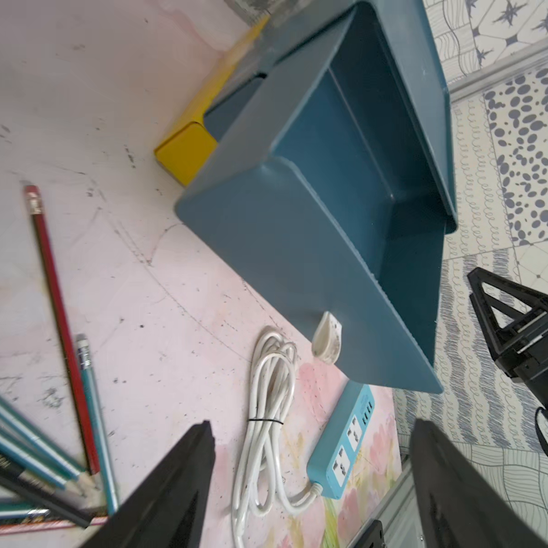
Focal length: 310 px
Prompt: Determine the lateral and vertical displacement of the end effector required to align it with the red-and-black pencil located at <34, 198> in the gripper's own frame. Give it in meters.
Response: Translate 0.192 m left and 0.031 m up.

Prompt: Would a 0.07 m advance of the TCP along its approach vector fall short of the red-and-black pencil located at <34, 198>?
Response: Yes

